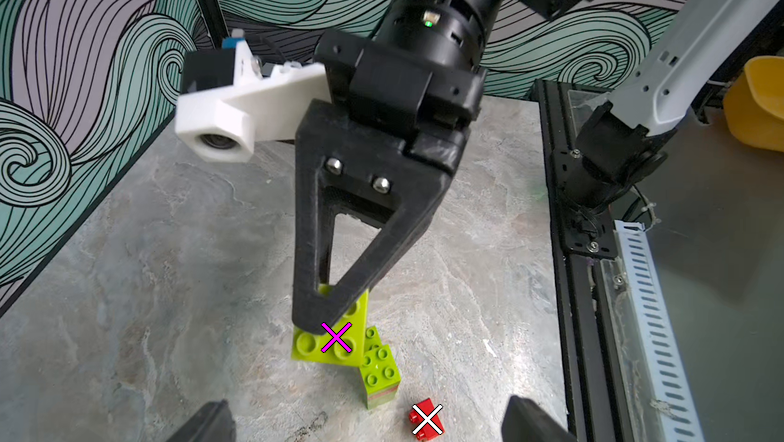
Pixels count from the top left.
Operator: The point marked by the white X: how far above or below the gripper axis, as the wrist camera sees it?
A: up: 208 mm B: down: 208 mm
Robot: B
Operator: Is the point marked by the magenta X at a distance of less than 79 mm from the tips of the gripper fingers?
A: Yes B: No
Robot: A
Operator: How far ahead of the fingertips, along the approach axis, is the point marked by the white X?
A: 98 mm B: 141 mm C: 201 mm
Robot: B
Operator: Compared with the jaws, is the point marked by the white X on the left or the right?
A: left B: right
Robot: B
